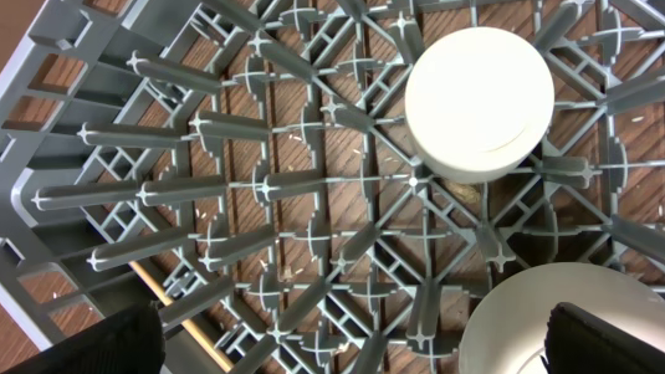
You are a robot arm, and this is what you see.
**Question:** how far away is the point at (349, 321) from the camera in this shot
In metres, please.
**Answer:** around 0.283 metres

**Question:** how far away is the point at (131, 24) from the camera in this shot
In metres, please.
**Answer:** around 0.267 metres

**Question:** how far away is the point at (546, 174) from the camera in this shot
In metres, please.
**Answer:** around 0.226 metres

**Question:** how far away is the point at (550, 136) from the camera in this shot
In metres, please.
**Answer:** around 0.242 metres

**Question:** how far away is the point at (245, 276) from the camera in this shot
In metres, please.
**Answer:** around 0.314 metres

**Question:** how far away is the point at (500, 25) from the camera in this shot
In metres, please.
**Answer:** around 0.249 metres

